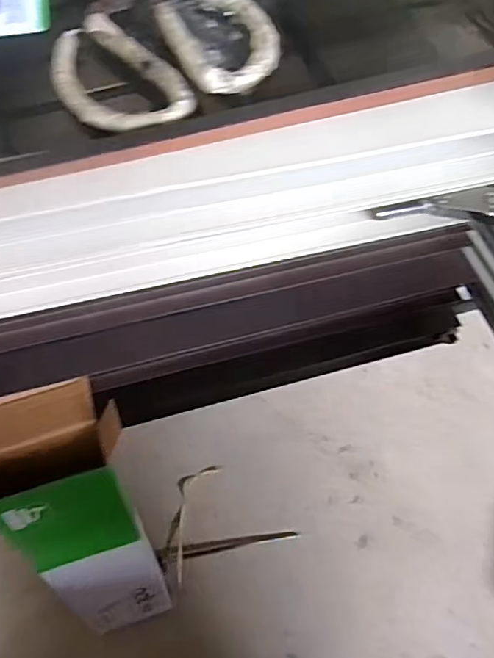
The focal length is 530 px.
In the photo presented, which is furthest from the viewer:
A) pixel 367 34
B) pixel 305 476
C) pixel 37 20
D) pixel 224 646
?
pixel 305 476

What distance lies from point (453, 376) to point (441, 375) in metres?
0.02

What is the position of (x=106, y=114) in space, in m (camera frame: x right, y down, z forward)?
(-0.065, -0.099, 0.235)

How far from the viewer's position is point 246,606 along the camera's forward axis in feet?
2.25

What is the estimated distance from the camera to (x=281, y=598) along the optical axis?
2.259ft

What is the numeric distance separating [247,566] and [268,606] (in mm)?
49

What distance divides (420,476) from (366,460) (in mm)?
75

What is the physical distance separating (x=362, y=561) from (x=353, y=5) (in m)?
0.64

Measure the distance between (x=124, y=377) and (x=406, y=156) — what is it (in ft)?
0.90

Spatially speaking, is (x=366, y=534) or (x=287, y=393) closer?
(x=366, y=534)

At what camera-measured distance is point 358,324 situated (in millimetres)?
517

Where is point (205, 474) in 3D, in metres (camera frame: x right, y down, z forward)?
(-0.059, 0.197, 0.746)

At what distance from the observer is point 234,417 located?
0.79 metres

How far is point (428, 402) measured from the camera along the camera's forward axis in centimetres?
80.3

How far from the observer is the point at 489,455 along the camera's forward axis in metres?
0.77

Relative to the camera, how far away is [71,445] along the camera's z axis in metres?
0.39

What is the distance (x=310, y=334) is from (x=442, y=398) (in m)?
0.38

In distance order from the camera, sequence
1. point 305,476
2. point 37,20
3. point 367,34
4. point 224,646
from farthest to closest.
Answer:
point 305,476 → point 224,646 → point 367,34 → point 37,20

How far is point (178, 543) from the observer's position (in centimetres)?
69.6

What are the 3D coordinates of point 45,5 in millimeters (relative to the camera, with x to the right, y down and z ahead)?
(-115, -184, 283)

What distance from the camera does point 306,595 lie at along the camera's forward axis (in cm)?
69.2

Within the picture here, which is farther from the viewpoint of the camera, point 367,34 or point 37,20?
point 367,34

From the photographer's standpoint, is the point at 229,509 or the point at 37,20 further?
the point at 229,509
